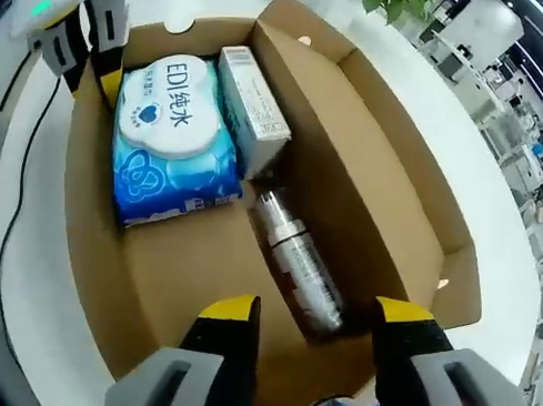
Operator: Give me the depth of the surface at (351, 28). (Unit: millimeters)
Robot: Around 483 millimeters
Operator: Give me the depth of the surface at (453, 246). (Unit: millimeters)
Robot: Around 198 millimeters
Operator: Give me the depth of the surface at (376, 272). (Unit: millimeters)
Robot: Around 127 millimeters
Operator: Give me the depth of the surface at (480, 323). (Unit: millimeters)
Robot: Around 230 millimeters
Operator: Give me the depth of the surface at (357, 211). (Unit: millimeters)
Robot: Around 131 millimeters
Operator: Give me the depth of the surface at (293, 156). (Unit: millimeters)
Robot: Around 168 millimeters
